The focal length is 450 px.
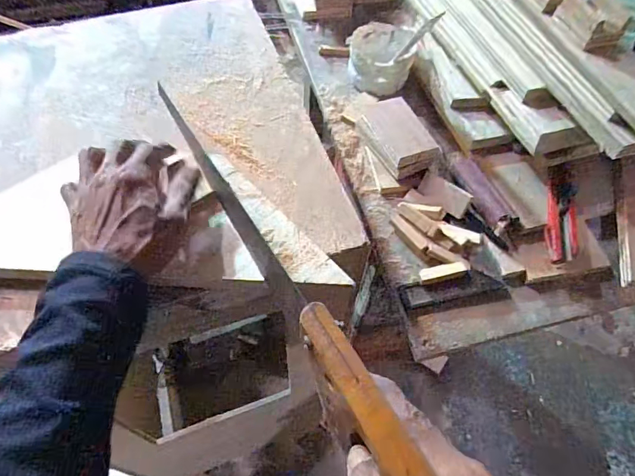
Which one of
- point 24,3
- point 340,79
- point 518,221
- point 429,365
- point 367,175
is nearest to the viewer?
point 429,365

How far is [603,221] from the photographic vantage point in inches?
21.45

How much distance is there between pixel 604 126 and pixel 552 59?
0.10 meters

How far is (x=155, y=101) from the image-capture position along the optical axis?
0.50 m

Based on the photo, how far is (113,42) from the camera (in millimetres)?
546

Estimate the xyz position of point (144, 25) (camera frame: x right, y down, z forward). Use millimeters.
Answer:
(-221, -271, 569)

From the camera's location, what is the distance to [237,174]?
42.2 centimetres

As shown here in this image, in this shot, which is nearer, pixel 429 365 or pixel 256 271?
pixel 256 271

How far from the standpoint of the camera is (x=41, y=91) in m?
0.50

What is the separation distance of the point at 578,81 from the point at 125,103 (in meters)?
0.48

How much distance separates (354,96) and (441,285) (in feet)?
0.96

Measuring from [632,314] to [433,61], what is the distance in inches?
51.27

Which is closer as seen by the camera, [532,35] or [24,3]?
[532,35]

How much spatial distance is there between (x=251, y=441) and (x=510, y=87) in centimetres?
105.3

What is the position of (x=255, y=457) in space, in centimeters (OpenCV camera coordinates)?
(-16.4, 57.6, 116.9)

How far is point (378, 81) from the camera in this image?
60.0cm

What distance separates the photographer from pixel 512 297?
475 millimetres

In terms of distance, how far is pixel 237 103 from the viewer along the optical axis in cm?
50.0

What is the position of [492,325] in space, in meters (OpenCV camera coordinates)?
(0.181, 0.091, 0.462)

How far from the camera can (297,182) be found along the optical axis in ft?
1.46

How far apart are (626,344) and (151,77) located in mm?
1541

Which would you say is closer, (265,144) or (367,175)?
(265,144)

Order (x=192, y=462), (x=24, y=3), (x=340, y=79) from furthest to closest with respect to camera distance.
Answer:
(x=24, y=3) > (x=192, y=462) > (x=340, y=79)
